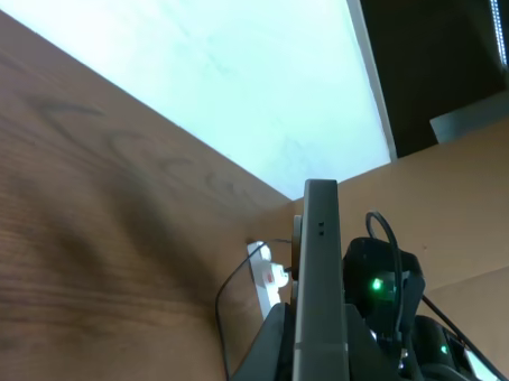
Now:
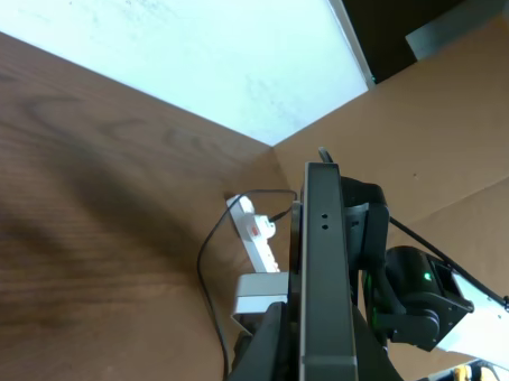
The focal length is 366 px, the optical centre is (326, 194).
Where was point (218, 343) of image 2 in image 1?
[224, 379]
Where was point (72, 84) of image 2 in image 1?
[141, 123]
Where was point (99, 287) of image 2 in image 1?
[132, 306]
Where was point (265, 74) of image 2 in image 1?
[301, 136]
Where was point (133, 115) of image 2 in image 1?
[183, 156]
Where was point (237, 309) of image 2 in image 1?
hidden
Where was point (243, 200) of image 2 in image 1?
[264, 247]
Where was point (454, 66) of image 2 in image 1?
[473, 153]
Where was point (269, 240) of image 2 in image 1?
[280, 289]
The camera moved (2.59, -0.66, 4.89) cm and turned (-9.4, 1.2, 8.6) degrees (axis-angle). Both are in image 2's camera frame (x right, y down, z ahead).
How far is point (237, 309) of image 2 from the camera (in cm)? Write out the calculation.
Match in image 1: hidden, so can't triangulate
Estimated depth ≈ 19.6 cm
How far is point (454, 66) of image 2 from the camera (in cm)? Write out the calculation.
Match in image 1: (473, 153)
Lens distortion: small
Without the rotation = (473, 153) rotated by (9.4, -1.2, -8.6) degrees = (457, 69)
Disparity in x = 457 − 454 = 3 px, too small to triangulate
Estimated depth ≈ 98.5 cm
